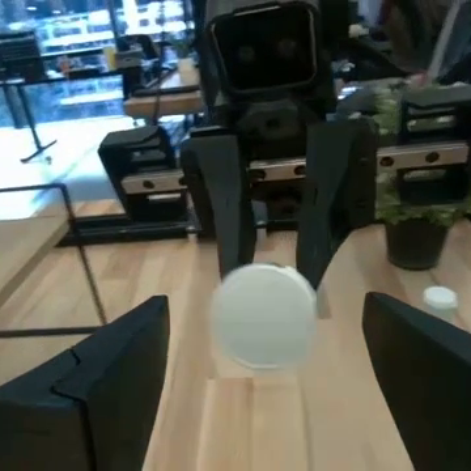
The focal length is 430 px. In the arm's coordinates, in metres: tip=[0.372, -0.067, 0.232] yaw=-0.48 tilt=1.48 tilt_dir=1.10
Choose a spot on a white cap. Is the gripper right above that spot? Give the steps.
White cap: at (264, 309)
Spot straight below the gripper: (265, 313)
Error right in the image ≈ -0.001 m
Error up in the image ≈ -0.003 m
Image right, in the arm's axes = (cos(yaw), sin(yaw)) = (cos(-0.48), sin(-0.48)) = (0.887, -0.462)
Image up, in the arm's axes = (-sin(yaw), cos(yaw)) = (0.462, 0.887)
Move = error right · image right + error up · image up = -0.001 · (0.887, -0.462) + (-0.003) · (0.462, 0.887) = (-0.002, -0.002) m
Goal = tip + move = (0.372, -0.067) + (-0.002, -0.002) = (0.370, -0.069) m
Distance to move = √((-0.002)² + (-0.002)²) = 0.003 m
Lined up (within 0.02 m)? 0.003 < 0.02, so yes
